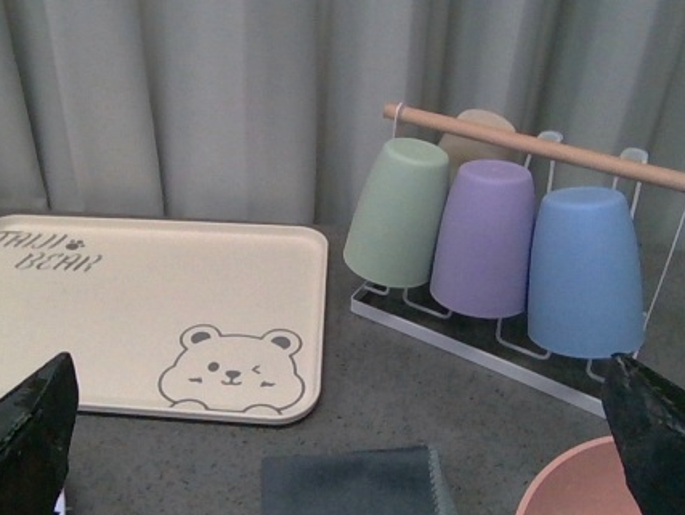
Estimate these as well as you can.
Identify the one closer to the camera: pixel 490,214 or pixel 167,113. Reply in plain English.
In the comparison between pixel 490,214 and pixel 167,113, the closer to the camera is pixel 490,214.

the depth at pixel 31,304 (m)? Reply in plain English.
The image puts pixel 31,304 at a depth of 0.57 m.

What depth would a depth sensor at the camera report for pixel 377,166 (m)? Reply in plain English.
The camera is separated from pixel 377,166 by 0.51 m.

